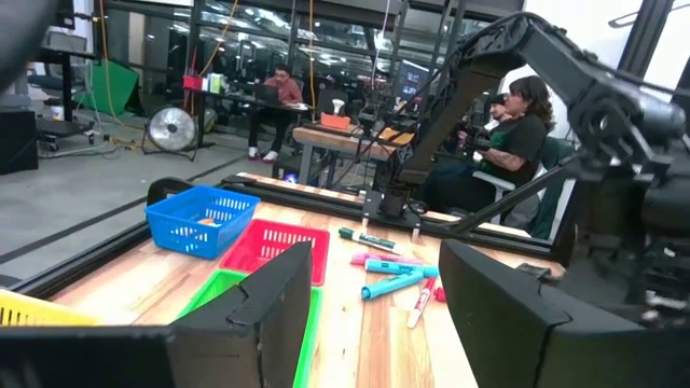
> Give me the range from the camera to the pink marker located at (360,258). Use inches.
Approx. 22.0 inches
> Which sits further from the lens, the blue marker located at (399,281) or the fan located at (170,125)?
The fan
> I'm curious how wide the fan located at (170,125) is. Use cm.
Approx. 48.6 centimetres
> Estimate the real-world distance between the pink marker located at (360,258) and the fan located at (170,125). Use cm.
Approx. 371.3 centimetres
